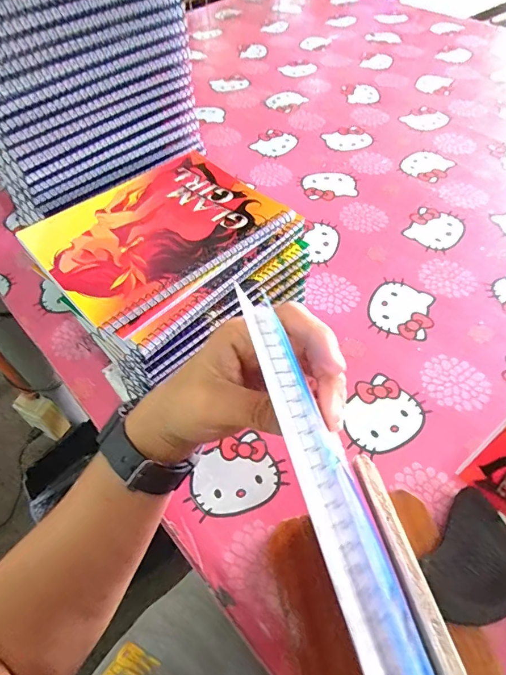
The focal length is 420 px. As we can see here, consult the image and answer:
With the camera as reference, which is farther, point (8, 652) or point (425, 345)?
point (425, 345)

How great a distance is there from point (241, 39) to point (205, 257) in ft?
3.129

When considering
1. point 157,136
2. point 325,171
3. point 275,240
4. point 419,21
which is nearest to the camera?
point 275,240

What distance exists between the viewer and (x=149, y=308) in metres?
0.325

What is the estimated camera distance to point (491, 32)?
1.021 meters

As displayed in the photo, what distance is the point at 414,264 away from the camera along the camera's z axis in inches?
21.13

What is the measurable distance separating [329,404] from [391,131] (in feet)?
2.272

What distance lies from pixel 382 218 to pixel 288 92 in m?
0.425

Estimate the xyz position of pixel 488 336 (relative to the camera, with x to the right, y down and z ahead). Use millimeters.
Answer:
(258, -1, 463)

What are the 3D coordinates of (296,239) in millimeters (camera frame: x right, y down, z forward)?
(42, -94, 412)

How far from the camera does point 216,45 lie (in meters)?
1.044

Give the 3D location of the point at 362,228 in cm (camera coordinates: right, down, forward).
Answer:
(15.0, -14.9, 58.5)

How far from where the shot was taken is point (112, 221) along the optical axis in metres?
0.386

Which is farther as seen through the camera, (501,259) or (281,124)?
(281,124)

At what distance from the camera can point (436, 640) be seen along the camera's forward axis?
20.6cm

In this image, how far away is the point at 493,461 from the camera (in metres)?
0.338

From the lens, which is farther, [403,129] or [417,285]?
[403,129]

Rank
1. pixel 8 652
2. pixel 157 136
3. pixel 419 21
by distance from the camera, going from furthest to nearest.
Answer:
pixel 419 21 → pixel 157 136 → pixel 8 652

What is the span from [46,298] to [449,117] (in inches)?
28.71

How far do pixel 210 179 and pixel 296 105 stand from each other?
508 mm

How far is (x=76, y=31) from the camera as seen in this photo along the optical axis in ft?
1.139

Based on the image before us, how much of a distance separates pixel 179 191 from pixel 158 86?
0.109 m

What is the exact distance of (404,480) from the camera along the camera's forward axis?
369 mm
